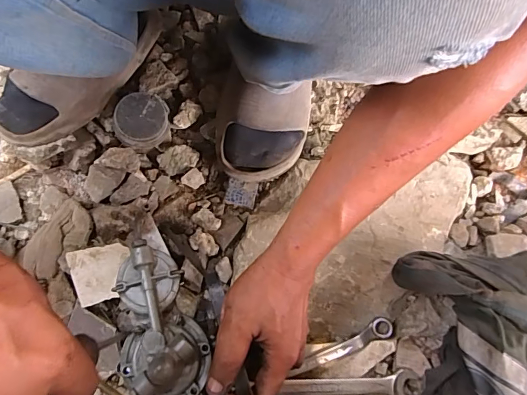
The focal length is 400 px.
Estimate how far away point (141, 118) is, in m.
0.520
